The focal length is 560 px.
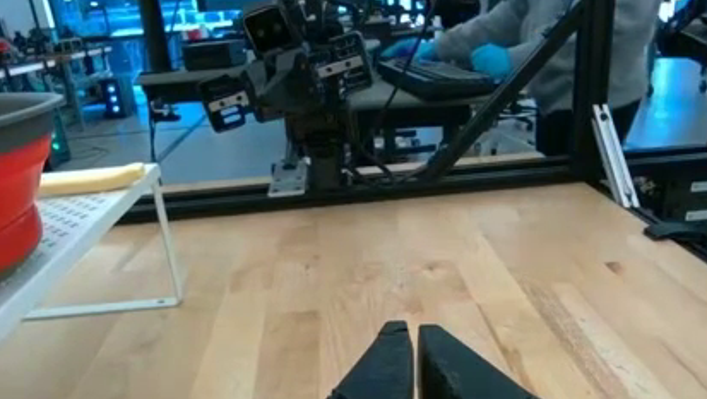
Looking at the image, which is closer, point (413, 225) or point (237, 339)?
point (237, 339)

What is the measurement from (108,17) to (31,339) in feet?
17.223

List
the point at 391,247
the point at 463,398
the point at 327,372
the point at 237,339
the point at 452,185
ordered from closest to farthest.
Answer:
1. the point at 463,398
2. the point at 327,372
3. the point at 237,339
4. the point at 391,247
5. the point at 452,185

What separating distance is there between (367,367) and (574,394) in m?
0.333

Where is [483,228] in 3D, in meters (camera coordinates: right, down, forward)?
(0.153, 0.035, 0.651)

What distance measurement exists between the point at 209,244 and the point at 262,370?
288 millimetres

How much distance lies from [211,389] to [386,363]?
14.01 inches

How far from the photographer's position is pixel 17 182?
26.1 cm

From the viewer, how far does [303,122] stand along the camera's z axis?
74.0cm

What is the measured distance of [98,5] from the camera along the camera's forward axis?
5.036 m

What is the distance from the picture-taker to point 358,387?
7.5cm

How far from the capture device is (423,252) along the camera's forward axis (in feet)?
1.973

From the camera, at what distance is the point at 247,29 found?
1.915ft

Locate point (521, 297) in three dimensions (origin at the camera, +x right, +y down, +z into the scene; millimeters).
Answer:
(151, 88, 491)

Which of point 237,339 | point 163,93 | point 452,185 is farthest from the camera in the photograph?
point 163,93

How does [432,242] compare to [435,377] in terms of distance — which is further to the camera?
[432,242]

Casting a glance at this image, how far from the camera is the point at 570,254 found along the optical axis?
22.32 inches

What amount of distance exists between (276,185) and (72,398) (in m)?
0.448

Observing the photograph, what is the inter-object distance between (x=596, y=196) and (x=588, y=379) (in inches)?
15.72

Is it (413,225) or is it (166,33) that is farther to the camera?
(166,33)

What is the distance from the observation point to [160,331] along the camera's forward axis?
0.487 metres

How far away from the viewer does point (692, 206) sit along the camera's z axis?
0.793 meters

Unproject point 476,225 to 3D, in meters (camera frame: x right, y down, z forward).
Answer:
(0.148, 0.032, 0.664)
